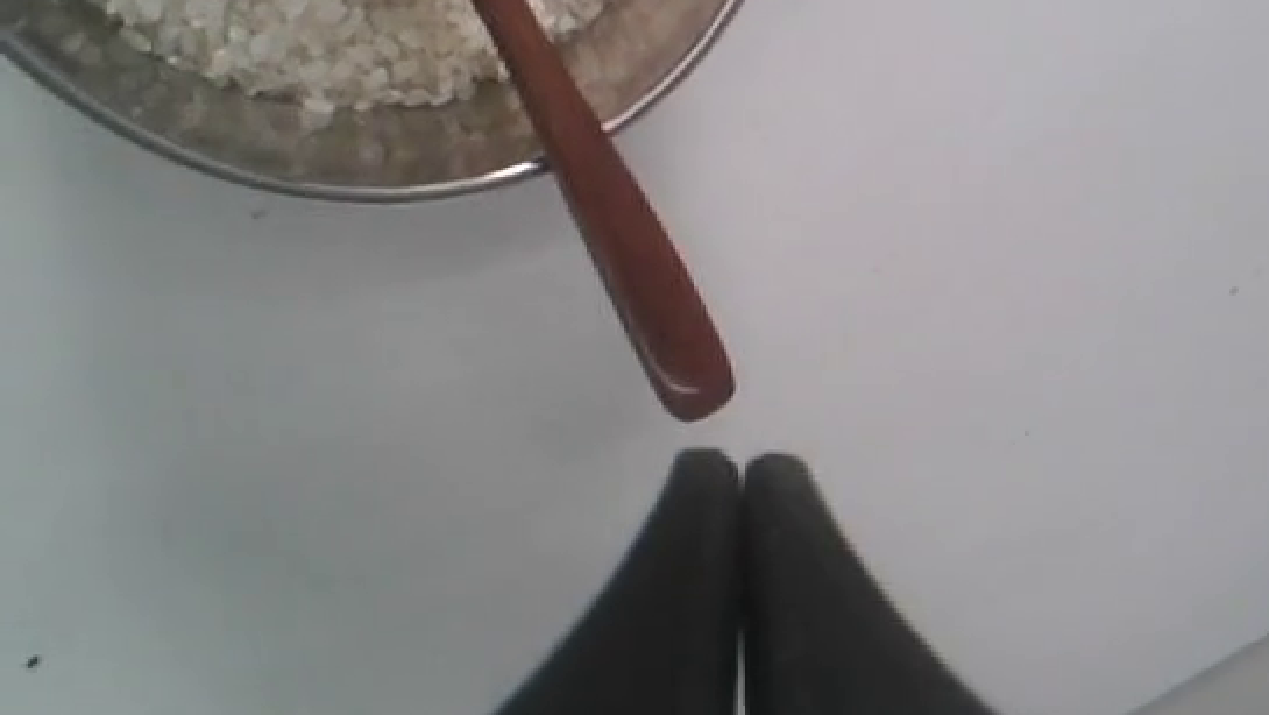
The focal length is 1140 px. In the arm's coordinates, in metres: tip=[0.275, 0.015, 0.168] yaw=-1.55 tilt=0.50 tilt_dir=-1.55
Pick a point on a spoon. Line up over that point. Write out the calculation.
Spoon: pixel (562, 124)
Where the gripper would land: (369, 182)
Offset right in the image ≈ 0.017 m
Offset up in the image ≈ 0.029 m
Image right, in the arm's axes = (cos(yaw), sin(yaw)) = (cos(-1.55), sin(-1.55)) = (0.021, -1.000)
Image up, in the arm's axes = (-sin(yaw), cos(yaw)) = (1.000, 0.021)
Move = offset right × image right + offset up × image up = 0.017 × (0.021, -1.000) + 0.029 × (1.000, 0.021) = (0.029, -0.016) m
Target = tip + move = (0.275, 0.015) + (0.029, -0.016) = (0.304, -0.001) m
Length of the move = √(0.029² + (-0.016)²) = 0.033 m
Lined up already (within 0.02 m)? 0.033 ≥ 0.02, so no
